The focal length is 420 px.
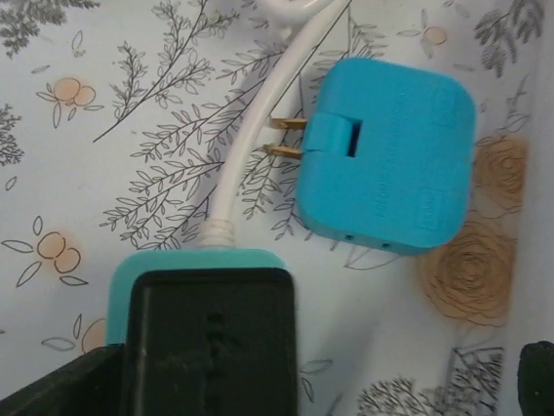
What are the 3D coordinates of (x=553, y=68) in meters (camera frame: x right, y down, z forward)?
(0.102, -0.052, 0.147)

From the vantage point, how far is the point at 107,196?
0.156 m

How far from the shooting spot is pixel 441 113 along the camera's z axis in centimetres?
14.4

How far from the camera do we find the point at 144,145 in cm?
16.2

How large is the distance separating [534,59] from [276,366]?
6.83 inches

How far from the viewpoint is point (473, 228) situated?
148 millimetres

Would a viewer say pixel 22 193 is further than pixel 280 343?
Yes

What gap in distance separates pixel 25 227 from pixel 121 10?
3.72 inches

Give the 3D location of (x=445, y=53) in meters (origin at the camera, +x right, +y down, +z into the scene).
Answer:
(0.070, -0.064, 0.170)

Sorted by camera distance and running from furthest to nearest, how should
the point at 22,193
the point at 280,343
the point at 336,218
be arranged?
the point at 22,193
the point at 336,218
the point at 280,343

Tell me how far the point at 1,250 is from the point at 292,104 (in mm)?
114

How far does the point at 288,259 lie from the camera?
0.147 m

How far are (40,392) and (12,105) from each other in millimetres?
132

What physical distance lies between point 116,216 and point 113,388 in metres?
0.075

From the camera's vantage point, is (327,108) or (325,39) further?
(325,39)

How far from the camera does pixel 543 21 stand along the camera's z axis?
0.548 feet

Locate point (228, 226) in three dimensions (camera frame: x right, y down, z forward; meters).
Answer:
(-0.016, 0.006, 0.143)

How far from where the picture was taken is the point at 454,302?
0.141m

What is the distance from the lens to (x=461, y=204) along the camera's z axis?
134 mm

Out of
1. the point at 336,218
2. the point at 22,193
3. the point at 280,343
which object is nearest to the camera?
the point at 280,343

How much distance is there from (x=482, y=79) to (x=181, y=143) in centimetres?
12.3

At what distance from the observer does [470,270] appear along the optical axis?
0.144 m
